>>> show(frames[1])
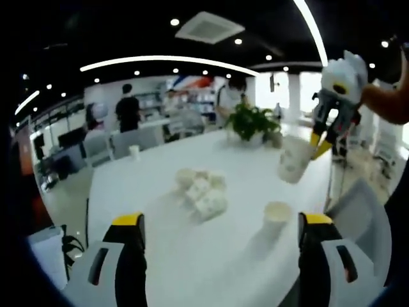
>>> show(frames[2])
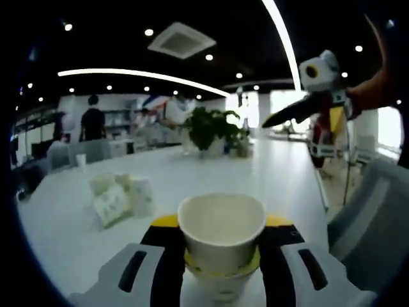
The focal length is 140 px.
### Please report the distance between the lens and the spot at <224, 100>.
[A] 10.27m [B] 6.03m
B

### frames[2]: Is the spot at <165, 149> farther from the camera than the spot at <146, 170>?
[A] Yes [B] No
A

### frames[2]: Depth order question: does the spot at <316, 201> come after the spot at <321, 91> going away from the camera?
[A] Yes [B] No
A

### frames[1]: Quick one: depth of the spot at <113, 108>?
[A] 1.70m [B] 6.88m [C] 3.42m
C

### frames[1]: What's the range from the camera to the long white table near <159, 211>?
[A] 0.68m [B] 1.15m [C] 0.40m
C

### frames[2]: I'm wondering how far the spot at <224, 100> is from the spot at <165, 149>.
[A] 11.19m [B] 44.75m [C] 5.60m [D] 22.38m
C

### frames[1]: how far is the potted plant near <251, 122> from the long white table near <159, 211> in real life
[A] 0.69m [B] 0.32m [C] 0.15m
A

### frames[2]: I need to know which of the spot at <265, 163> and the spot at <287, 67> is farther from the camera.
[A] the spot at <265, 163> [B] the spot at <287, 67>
B

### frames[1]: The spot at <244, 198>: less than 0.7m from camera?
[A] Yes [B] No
A

